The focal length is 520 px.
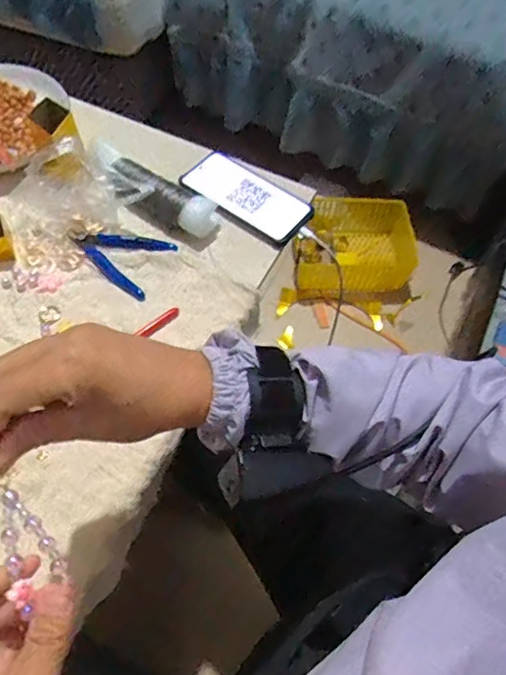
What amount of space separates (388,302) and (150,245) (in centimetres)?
74.7

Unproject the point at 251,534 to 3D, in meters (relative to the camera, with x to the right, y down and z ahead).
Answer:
(-0.001, 0.209, 0.548)

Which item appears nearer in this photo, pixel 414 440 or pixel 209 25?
pixel 414 440

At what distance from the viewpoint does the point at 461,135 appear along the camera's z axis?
1.081m

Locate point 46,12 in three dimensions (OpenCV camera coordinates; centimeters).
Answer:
(-41.7, -65.7, 109.7)

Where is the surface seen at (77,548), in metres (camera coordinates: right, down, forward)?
(-0.148, 0.179, 0.441)

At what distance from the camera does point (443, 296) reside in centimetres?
117.2

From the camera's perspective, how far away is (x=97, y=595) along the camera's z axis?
1.443ft

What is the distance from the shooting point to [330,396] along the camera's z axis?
13.02 inches

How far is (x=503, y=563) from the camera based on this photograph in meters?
0.238

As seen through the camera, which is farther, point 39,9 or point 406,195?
point 406,195

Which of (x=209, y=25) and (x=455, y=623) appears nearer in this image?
(x=455, y=623)

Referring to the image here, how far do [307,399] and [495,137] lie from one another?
38.20 inches

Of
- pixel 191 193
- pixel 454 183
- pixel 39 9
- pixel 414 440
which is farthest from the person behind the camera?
pixel 454 183

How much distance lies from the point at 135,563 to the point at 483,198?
1105 mm

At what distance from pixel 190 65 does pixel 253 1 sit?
0.214m

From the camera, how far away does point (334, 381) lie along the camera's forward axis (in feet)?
1.086

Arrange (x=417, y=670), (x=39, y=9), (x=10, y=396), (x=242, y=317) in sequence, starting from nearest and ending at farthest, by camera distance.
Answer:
(x=417, y=670) → (x=10, y=396) → (x=242, y=317) → (x=39, y=9)

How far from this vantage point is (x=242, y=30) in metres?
1.094

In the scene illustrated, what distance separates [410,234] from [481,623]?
106.0cm

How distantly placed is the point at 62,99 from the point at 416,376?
0.597 m

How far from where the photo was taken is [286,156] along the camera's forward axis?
1.276 meters

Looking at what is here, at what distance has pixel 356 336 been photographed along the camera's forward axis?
1141 mm
